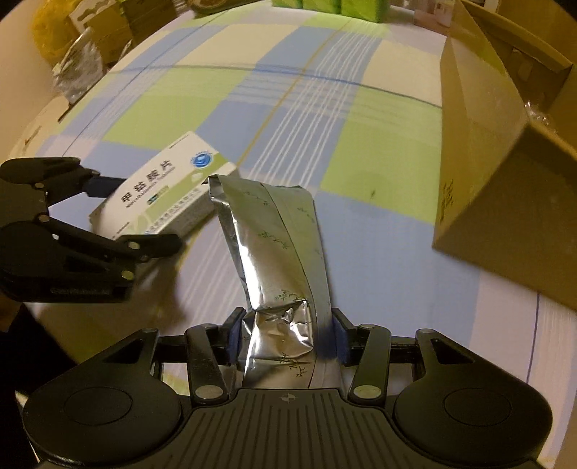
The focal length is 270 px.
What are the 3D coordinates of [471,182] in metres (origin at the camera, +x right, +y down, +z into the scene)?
(0.108, -0.040, 0.128)

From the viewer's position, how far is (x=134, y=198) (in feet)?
0.61

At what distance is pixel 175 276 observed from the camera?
189mm

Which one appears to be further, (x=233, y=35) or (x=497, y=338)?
(x=233, y=35)

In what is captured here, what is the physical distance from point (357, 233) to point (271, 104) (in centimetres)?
17.5

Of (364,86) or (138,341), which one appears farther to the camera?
(364,86)

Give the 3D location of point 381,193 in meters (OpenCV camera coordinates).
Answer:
(0.076, -0.046, 0.207)

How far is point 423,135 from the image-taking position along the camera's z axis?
23.3 centimetres

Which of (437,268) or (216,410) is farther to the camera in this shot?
(437,268)

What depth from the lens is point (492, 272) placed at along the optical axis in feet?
0.56

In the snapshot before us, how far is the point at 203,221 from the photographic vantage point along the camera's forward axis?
20.6 centimetres

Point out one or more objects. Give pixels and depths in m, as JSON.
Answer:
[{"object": "round table", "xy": [216, 90], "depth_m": 0.283}, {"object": "crinkled silver foil pouch", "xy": [277, 252], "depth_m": 0.118}]

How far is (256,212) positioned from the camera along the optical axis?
128 millimetres

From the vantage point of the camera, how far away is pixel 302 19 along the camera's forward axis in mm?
367

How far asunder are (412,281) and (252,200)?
0.12m

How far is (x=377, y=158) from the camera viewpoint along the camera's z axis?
22.2 cm

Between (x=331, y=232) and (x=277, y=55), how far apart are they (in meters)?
0.29

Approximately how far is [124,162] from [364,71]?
1.025ft
